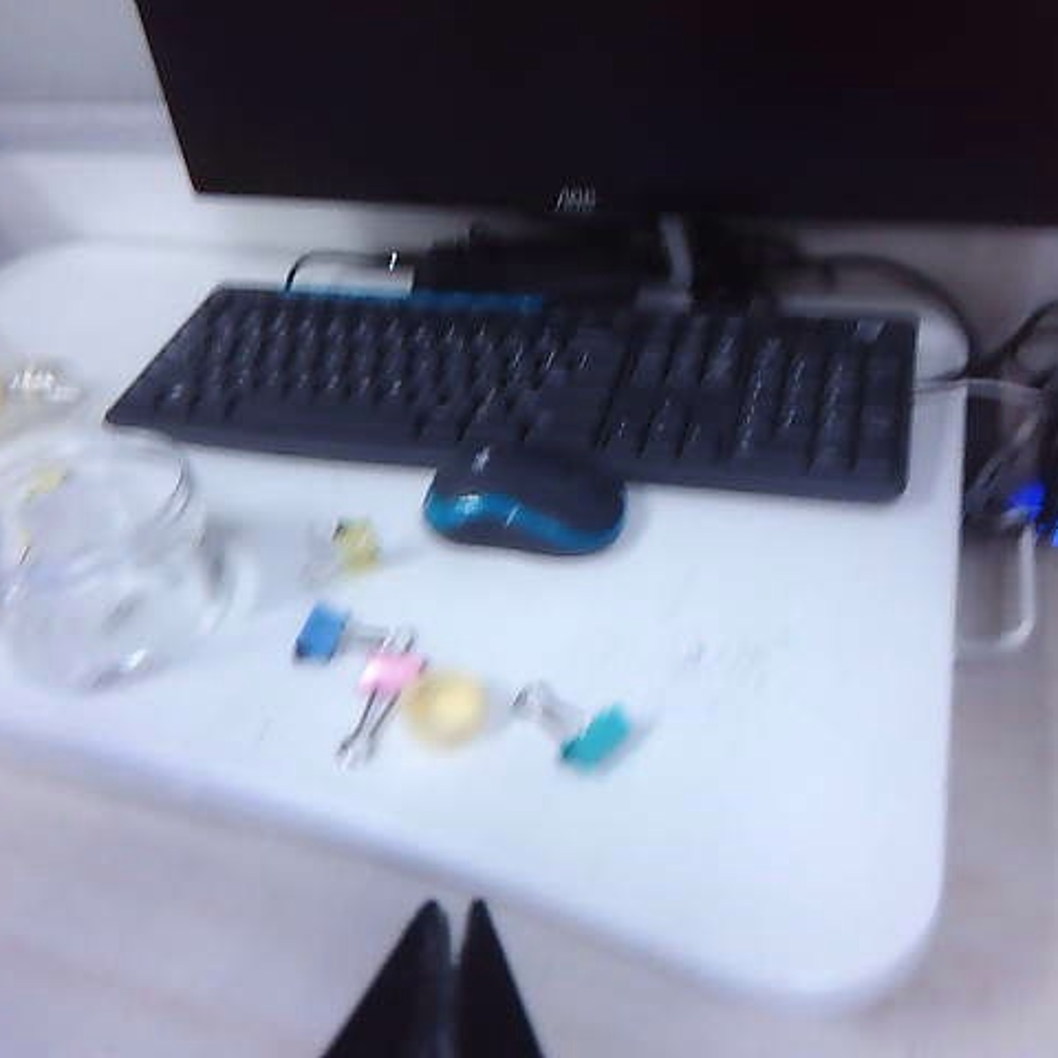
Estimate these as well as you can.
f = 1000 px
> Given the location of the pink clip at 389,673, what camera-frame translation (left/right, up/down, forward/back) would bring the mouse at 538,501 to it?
Left 61 millimeters, then down 72 millimeters, then back 46 millimeters.
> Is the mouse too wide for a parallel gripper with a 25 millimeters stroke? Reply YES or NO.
YES.
